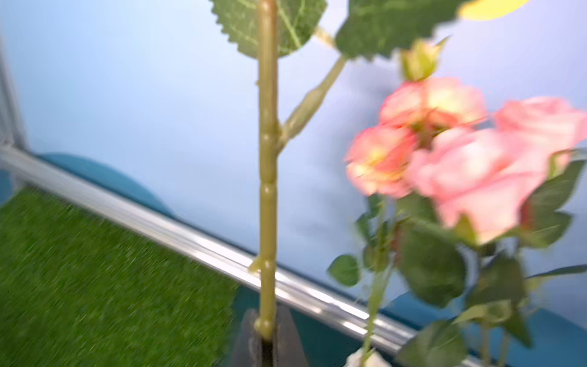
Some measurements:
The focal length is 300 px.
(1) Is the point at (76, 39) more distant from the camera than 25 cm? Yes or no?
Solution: yes
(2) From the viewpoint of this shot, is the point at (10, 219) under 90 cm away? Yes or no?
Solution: yes
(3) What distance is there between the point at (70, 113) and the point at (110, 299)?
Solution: 31 cm
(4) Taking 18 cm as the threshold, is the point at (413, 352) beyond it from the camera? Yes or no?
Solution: yes
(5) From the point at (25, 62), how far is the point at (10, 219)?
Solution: 29 cm
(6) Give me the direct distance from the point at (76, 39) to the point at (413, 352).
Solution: 54 cm
